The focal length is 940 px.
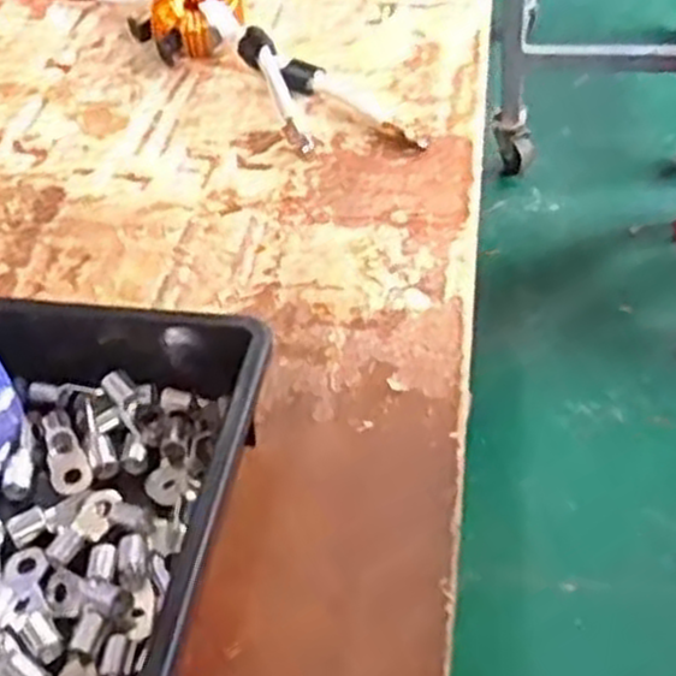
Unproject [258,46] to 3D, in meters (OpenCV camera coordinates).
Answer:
(-0.066, -0.238, 0.762)

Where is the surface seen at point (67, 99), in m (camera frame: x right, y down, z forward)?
(-0.232, -0.205, 0.801)

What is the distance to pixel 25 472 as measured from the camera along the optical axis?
510 mm

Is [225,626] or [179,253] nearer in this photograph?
[225,626]

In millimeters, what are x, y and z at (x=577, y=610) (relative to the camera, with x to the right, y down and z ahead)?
(313, 355, 1230)

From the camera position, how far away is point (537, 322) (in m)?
1.559

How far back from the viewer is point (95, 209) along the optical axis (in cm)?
68.9

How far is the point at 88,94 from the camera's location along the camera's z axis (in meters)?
0.804

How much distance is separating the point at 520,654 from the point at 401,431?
74.4 cm

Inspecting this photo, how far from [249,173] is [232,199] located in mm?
33

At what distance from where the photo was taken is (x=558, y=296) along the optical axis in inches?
63.21

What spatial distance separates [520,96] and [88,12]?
1.066m

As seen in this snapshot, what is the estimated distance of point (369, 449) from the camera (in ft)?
1.730

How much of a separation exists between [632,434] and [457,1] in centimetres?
75.9

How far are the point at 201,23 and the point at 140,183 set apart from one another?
18.3 cm

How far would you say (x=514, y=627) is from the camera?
118.5 centimetres

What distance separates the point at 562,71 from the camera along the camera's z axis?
70.75 inches

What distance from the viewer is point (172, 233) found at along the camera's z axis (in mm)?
665

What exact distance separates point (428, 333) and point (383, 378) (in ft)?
0.148
